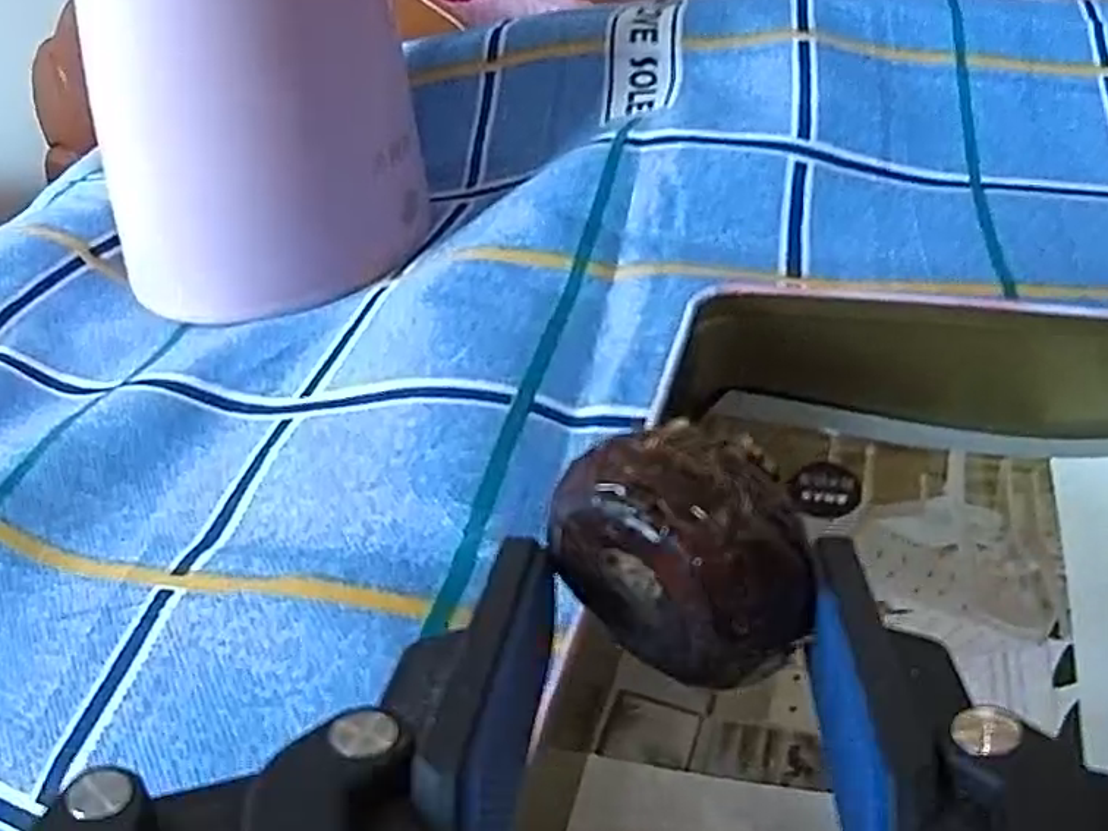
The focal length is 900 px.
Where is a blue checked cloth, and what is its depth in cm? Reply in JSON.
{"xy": [12, 510], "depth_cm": 21.3}
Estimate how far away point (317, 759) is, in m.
0.072
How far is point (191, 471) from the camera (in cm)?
24.5
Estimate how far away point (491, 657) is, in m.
0.091
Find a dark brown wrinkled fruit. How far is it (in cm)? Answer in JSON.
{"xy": [676, 559], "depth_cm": 10.2}
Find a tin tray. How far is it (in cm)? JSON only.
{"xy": [969, 314], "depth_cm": 21.9}
